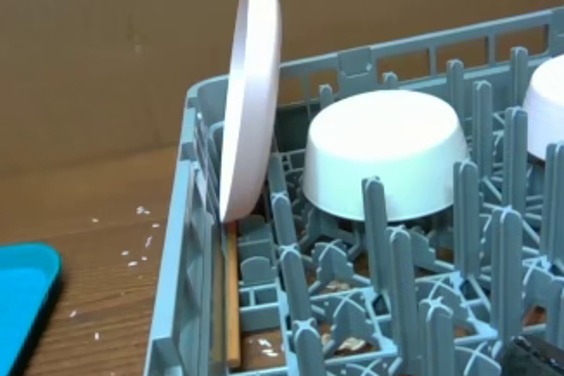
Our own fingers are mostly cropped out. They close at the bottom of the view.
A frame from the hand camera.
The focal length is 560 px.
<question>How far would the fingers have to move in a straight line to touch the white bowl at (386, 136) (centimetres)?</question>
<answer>28.2 cm.</answer>
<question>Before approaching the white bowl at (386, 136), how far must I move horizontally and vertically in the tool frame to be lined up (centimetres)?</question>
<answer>Right by 9.7 cm; down by 6.4 cm.</answer>
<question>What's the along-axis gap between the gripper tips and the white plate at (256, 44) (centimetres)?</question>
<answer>26.1 cm.</answer>
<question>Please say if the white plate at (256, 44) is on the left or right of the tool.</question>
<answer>Right.</answer>
